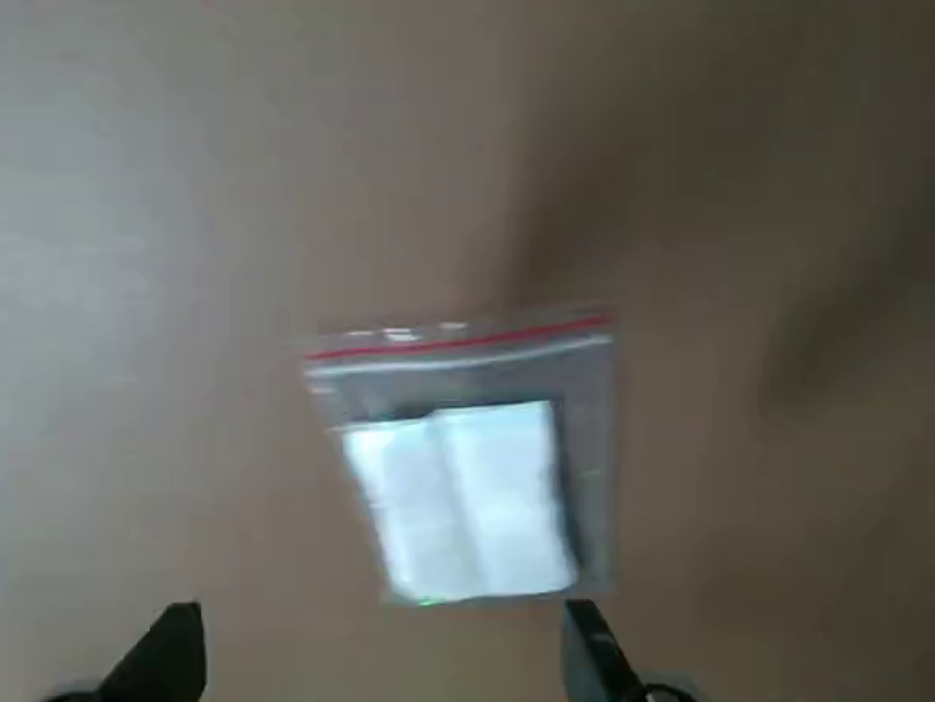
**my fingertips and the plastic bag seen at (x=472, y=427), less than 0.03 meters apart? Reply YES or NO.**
NO

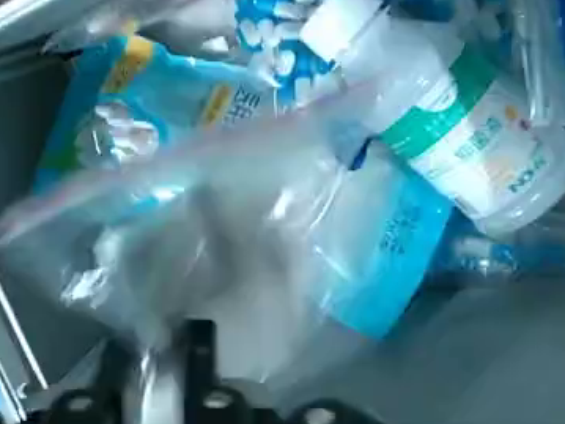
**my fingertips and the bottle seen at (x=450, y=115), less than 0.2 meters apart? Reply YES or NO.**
YES

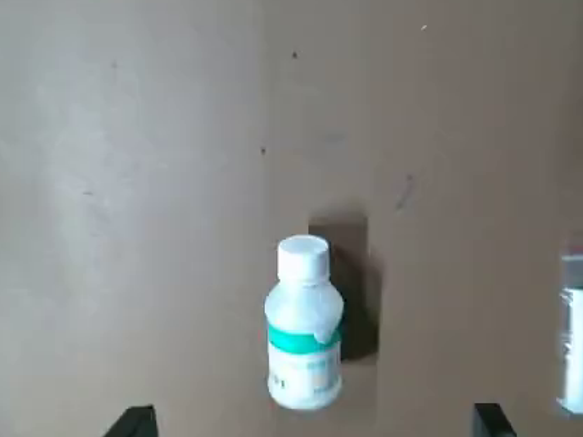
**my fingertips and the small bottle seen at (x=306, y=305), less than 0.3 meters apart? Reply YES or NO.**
YES

